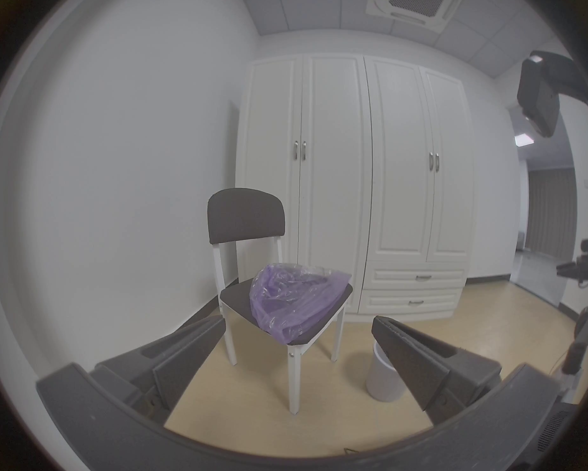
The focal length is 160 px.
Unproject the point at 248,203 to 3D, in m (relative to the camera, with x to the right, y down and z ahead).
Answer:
(-0.185, -0.127, 0.642)

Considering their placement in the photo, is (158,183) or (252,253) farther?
(252,253)

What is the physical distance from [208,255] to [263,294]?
732 mm

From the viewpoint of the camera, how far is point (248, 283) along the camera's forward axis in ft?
2.015

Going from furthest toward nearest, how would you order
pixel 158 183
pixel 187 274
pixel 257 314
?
pixel 187 274 → pixel 158 183 → pixel 257 314

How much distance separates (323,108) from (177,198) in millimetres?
952

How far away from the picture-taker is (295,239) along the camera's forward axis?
37.23 inches

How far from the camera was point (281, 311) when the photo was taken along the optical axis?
0.384 m

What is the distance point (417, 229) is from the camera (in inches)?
32.02

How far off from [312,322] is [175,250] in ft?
2.629

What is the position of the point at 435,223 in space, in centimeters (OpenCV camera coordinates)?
(84.4, -7.2, 78.6)

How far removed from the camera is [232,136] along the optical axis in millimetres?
1179

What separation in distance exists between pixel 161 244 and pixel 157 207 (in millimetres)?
178

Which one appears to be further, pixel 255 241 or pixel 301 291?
pixel 255 241

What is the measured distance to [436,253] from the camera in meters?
0.810

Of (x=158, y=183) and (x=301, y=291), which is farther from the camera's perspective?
(x=158, y=183)

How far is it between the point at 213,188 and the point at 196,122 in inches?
17.72

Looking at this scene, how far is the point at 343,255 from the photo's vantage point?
0.914 metres

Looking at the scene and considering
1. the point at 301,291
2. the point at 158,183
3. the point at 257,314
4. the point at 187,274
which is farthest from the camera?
the point at 187,274

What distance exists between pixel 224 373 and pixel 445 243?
4.619 ft

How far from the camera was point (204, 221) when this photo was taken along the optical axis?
3.247ft

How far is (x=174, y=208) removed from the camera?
0.753 m

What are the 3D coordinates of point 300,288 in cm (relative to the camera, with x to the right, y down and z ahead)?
(2.3, 17.6, 53.1)
